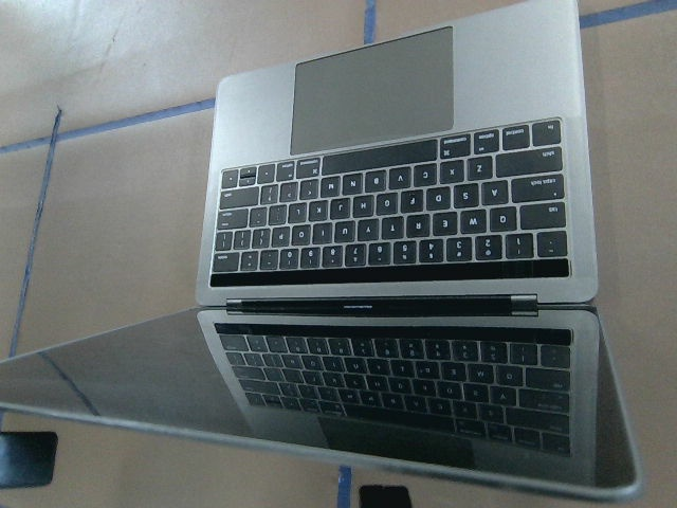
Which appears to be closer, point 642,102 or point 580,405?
point 580,405

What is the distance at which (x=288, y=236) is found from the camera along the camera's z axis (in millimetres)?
390

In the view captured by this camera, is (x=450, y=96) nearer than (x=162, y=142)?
Yes

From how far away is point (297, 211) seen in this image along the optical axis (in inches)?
15.40

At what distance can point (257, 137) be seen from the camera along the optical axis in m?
0.43

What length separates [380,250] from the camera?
352 millimetres

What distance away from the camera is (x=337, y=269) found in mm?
364

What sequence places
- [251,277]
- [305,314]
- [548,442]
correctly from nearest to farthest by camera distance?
[548,442] → [305,314] → [251,277]

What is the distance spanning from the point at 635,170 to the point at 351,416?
0.25 metres

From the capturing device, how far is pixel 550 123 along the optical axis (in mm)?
320

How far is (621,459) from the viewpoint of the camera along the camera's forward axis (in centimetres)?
11.8

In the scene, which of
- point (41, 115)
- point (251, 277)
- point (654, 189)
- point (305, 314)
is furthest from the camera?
point (41, 115)

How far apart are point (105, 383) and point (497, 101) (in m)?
0.29

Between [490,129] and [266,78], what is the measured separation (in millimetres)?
210

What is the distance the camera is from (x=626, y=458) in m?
0.12

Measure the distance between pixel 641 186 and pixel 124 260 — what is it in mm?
437

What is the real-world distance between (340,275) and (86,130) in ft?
1.23

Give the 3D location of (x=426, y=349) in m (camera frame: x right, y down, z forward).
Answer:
(0.043, 0.048, 0.242)

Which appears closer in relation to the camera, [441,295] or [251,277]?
[441,295]

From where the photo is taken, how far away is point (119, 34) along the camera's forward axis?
565mm

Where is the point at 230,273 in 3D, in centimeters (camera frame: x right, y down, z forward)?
(-9.1, 1.8, 40.7)

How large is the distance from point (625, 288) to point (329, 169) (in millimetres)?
220

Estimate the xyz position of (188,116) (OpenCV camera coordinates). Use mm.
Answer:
(-149, -134, 484)
